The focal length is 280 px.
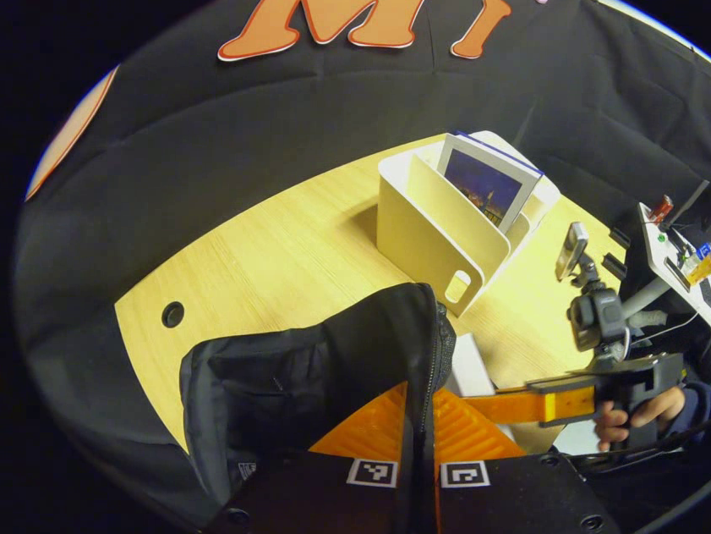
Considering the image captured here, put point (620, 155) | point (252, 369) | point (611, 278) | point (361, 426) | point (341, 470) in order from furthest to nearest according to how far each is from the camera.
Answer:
1. point (620, 155)
2. point (611, 278)
3. point (252, 369)
4. point (361, 426)
5. point (341, 470)

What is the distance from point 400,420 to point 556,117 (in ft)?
3.942

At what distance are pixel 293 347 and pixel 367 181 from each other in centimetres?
48.3

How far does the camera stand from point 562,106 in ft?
2.067

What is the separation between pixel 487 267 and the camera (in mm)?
408

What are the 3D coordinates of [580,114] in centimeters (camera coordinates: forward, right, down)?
(64.5, 84.3, -75.3)

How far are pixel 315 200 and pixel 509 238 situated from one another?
1.408 feet

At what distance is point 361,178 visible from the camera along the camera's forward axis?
26.04 inches

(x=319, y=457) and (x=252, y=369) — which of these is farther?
(x=252, y=369)

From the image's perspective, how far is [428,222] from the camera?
34.6 centimetres

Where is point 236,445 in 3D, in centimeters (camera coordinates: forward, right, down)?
(25.8, -17.7, 25.3)

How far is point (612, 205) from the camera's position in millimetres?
761

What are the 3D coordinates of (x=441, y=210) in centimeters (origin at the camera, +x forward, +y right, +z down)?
(41.6, 13.7, -10.7)

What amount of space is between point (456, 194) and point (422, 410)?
35.7cm

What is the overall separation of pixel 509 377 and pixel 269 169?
63.8 centimetres

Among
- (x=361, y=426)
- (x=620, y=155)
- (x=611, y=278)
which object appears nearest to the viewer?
(x=361, y=426)

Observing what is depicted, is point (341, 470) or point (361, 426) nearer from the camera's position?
point (341, 470)

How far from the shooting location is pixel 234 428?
0.276 metres

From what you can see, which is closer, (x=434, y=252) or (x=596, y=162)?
(x=434, y=252)

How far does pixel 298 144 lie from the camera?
0.511m

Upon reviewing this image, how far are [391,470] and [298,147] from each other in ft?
1.962

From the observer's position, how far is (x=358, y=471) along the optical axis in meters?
0.059

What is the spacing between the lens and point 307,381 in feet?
1.090
